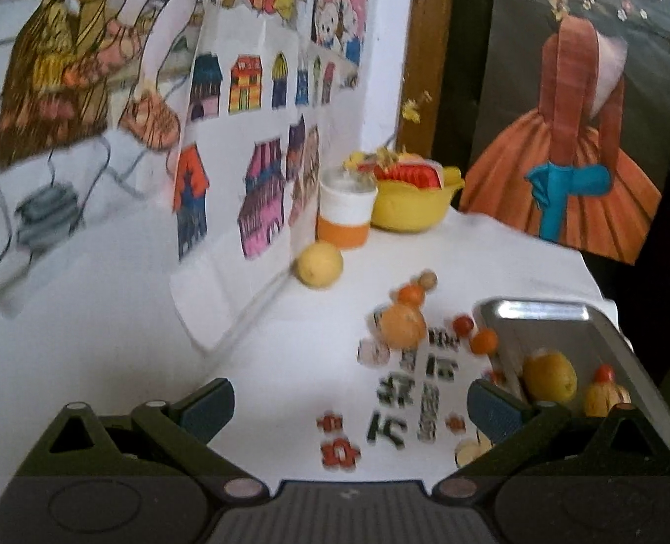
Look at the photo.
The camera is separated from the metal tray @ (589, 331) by 41.0 cm.
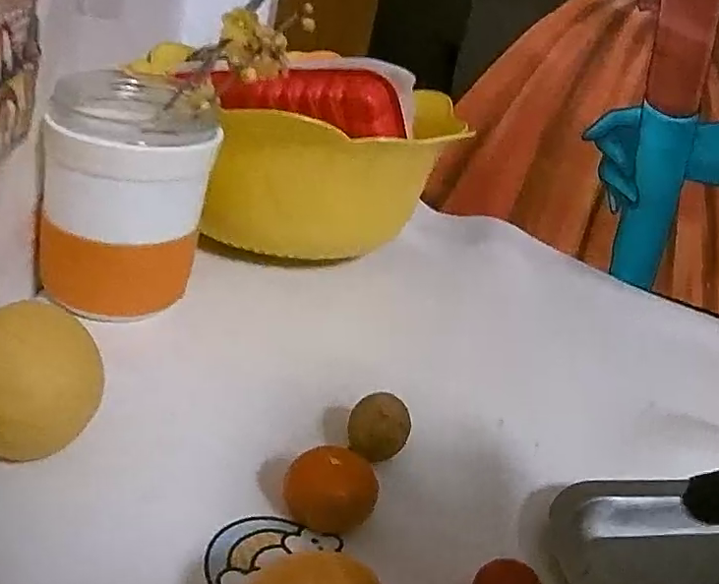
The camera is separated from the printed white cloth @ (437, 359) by 39.2 cm.
